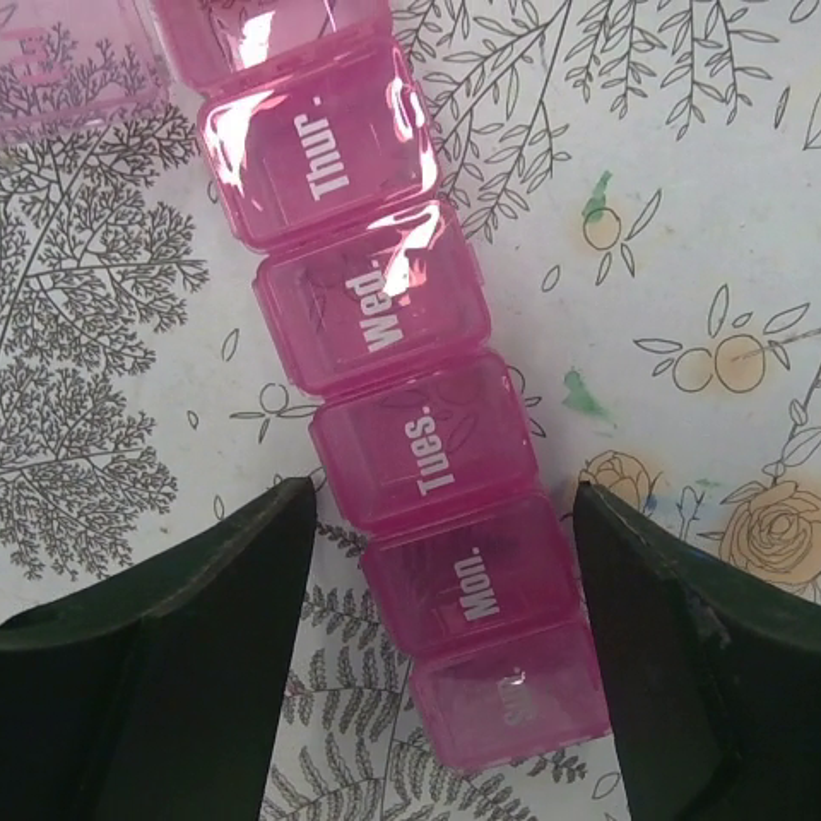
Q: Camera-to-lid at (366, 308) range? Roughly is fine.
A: Estimated at 0.12 m.
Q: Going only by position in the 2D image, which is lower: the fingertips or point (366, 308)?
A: The fingertips are lower in the 2D image.
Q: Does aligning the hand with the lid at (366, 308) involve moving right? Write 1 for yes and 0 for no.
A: 0
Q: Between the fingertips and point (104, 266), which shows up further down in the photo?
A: The fingertips are further down in the photo.
